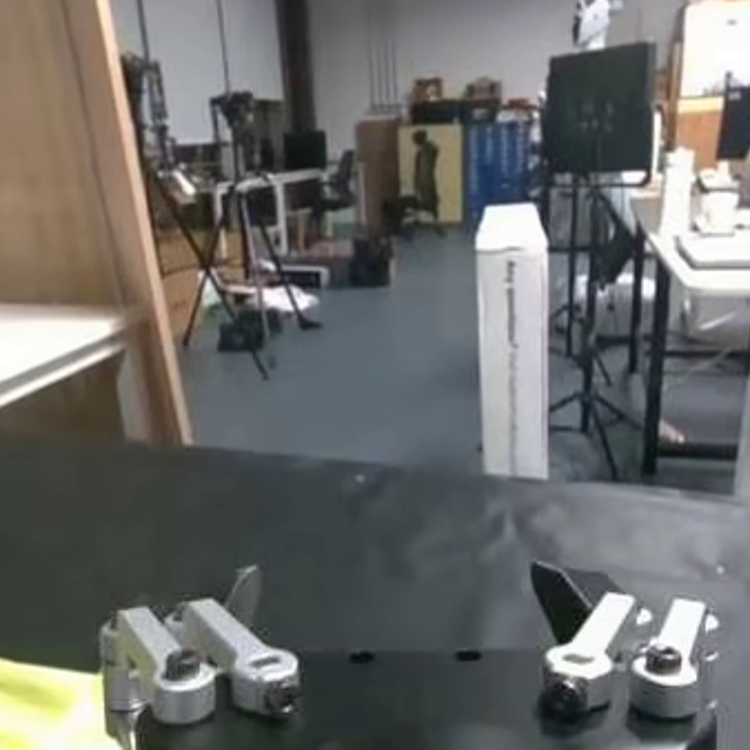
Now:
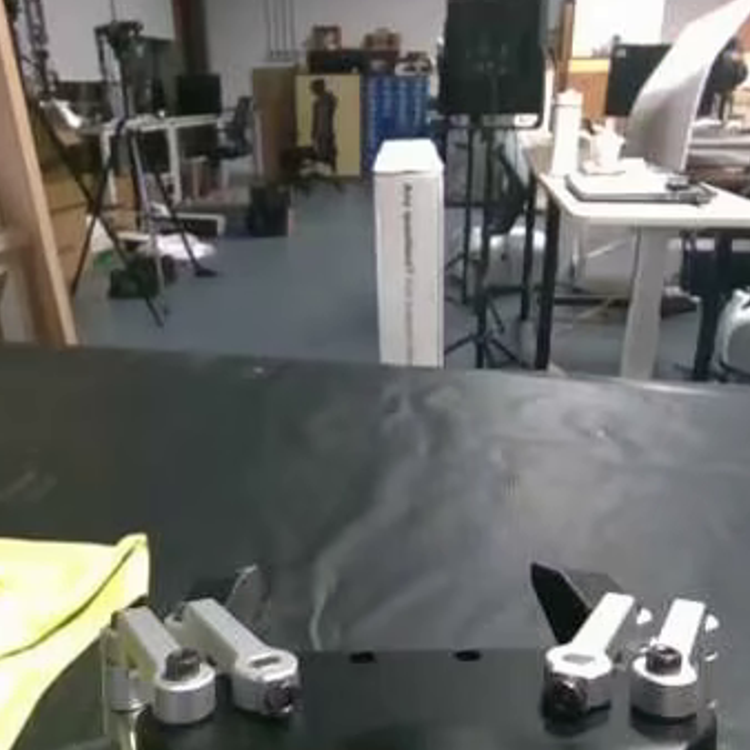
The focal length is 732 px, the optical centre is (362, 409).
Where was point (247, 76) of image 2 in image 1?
[351, 128]
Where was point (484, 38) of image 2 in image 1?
[589, 97]
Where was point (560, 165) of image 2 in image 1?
[670, 221]
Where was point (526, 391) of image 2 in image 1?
[638, 512]
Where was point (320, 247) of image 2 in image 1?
[422, 296]
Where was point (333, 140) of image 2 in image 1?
[435, 189]
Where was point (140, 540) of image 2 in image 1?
hidden
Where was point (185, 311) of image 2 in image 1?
[289, 365]
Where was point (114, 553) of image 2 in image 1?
hidden
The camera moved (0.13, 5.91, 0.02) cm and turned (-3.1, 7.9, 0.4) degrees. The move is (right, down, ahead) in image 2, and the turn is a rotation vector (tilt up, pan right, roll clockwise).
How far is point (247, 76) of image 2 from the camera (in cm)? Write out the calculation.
Same point in image 1: (351, 128)
Lens distortion: small
With the camera's turn undone = (351, 128) rotated by (3.1, -7.9, -0.4) degrees = (246, 78)
Shift in y = 78 - 76 = 2 px, too small to triangulate
Estimated depth ≈ 648.3 cm
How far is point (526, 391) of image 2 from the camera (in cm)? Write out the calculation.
Same point in image 1: (638, 512)
Lens distortion: small
With the camera's turn undone = (638, 512) rotated by (3.1, -7.9, -0.4) degrees = (527, 467)
Shift in y = 467 - 391 = 76 px
Pixels from centre = 467 - 409 = 58 px
Depth = (focal length × move down - pixels from centre × move ahead) / shift = (732 × 5.91 - 58 × 0.02) / 76 = (4326.12 - 1.16) / 76 = 4324.96 / 76 = 56.9 cm
